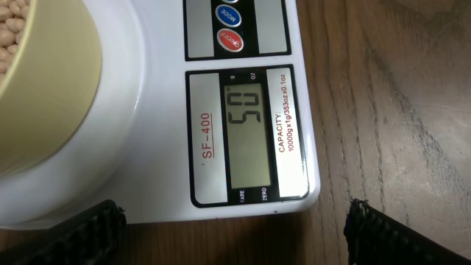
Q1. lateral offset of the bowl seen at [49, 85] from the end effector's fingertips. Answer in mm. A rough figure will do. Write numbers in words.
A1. left: fifty-eight millimetres

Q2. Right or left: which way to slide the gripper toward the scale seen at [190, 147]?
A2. left

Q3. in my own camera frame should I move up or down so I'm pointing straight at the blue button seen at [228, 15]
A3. up

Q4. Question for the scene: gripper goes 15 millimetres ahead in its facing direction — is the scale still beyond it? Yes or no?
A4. yes

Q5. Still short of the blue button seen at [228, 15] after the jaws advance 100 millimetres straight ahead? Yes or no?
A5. no

